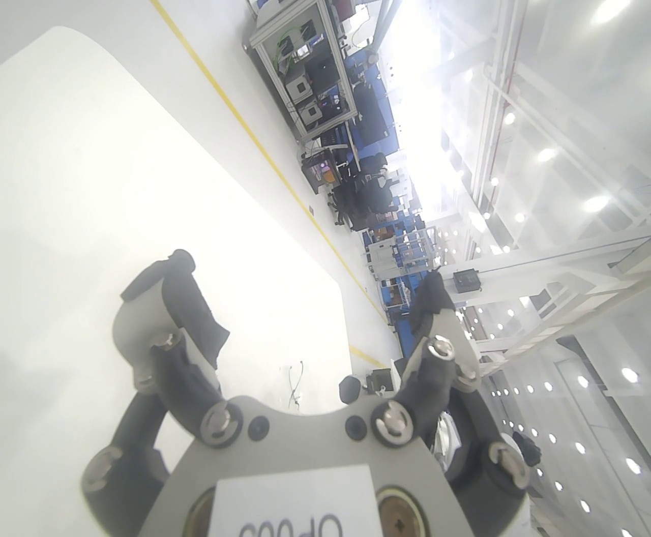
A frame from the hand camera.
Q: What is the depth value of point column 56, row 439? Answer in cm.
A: 18.7 centimeters.
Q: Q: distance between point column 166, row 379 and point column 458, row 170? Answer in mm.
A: 7486 millimeters.
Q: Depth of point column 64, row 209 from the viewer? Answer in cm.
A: 23.1 centimeters.
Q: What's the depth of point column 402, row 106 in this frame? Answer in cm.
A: 497.6 centimeters.
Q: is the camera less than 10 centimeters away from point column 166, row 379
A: Yes.
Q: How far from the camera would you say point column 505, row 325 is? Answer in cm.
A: 657.5 centimeters.
